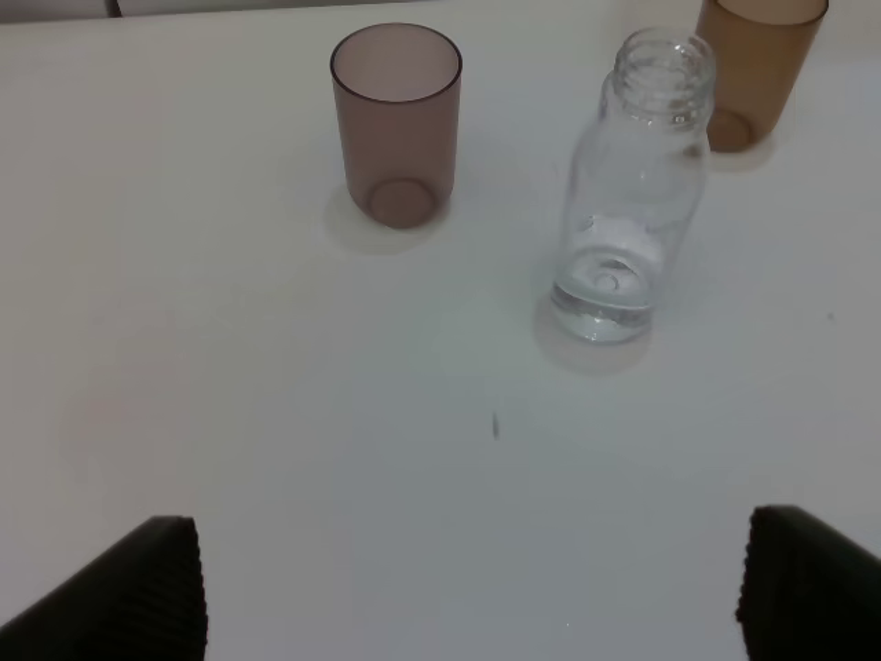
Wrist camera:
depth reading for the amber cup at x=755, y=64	46.9 cm.
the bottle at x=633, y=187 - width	5.7 cm.
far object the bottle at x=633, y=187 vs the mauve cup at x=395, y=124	The mauve cup.
